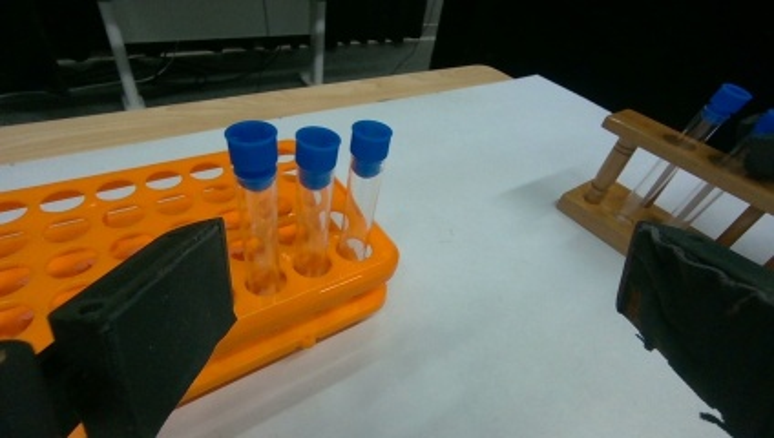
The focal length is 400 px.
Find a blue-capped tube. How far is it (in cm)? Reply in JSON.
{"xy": [371, 132], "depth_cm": 15.6}
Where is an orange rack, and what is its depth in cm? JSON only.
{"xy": [79, 223], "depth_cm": 18.4}
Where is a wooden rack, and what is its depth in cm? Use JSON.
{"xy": [592, 203], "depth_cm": 31.8}
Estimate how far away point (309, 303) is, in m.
0.18
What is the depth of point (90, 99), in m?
1.50
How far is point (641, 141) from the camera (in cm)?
26.6
